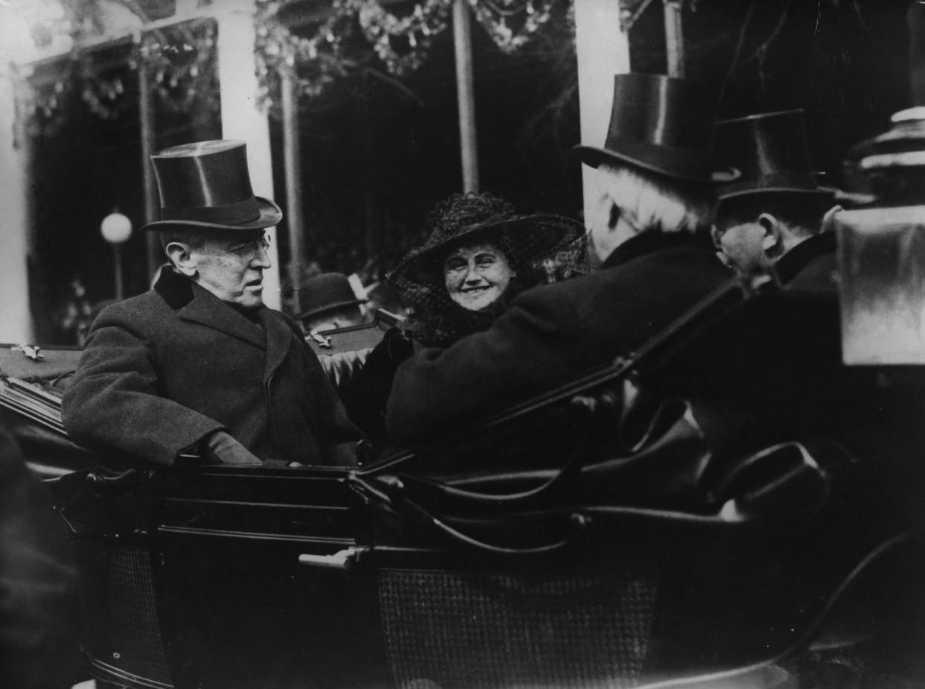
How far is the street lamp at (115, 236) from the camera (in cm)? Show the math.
Opposite edges: (105, 216), (123, 298)
True size ≈ 30.5 cm
Size in the image = √((123 − 105)² + (298 − 216)²) = 84 px
Focal length ≈ 840 px
Distance from the camera = focal length × true size / size in the image = 840 × 30.5 / 84 = 305.0 cm
